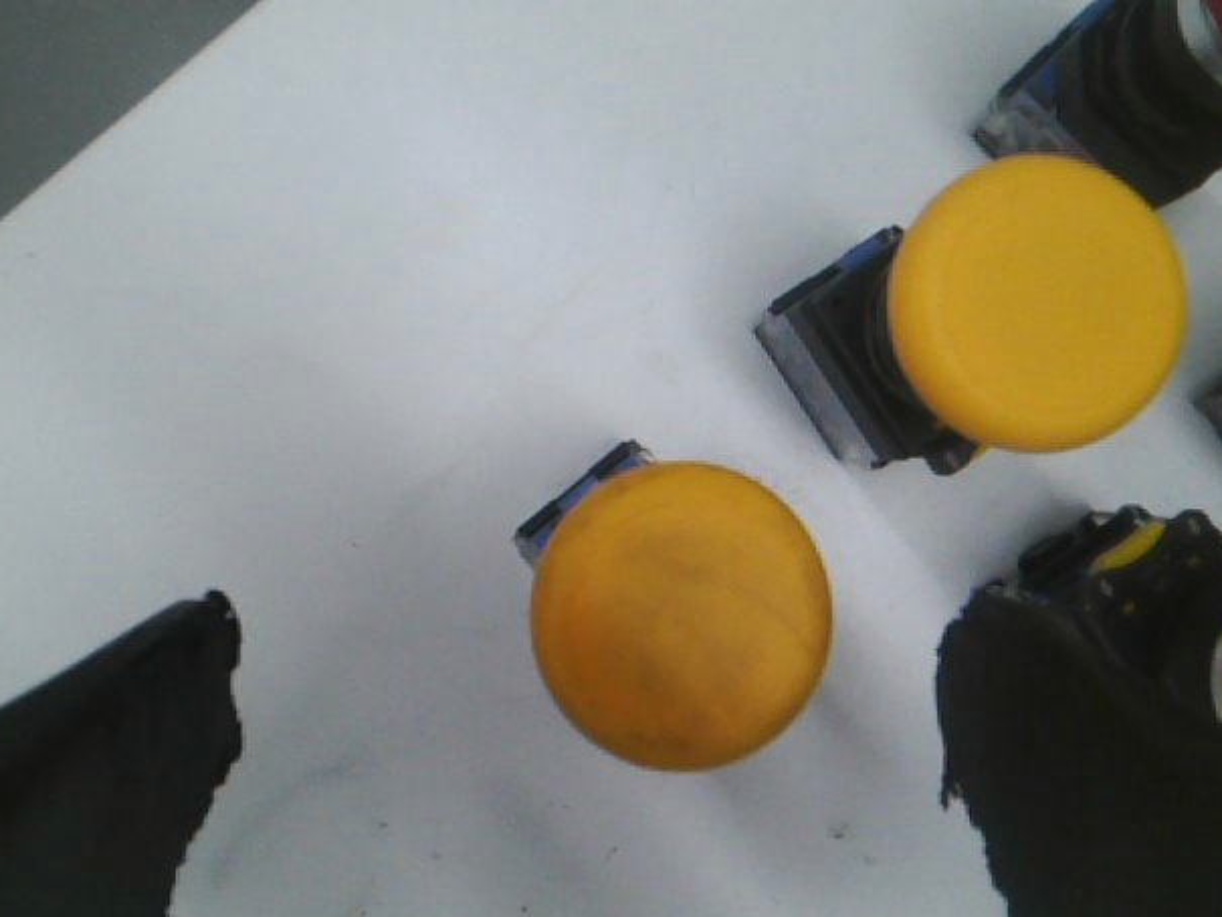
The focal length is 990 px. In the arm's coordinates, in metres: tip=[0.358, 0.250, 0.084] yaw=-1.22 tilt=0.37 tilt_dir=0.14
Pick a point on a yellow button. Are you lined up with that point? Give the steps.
Yellow button: at (681, 606)
Where the gripper would land: (591, 714)
Gap right in the image ~ 0.011 m
Gap up in the image ~ 0.014 m
Image right, in the arm's axes = (cos(yaw), sin(yaw)) = (cos(-1.22), sin(-1.22)) = (0.344, -0.939)
Image up, in the arm's axes = (-sin(yaw), cos(yaw)) = (0.939, 0.344)
Move = gap right * image right + gap up * image up = 0.011 * (0.344, -0.939) + 0.014 * (0.939, 0.344) = (0.017, -0.006) m
Target = tip + move = (0.358, 0.250) + (0.017, -0.006) = (0.375, 0.244) m
Distance to move = sqrt(0.017**2 + (-0.006)**2) = 0.018 m
Lined up (within 0.02 m)? 0.018 < 0.02, so yes
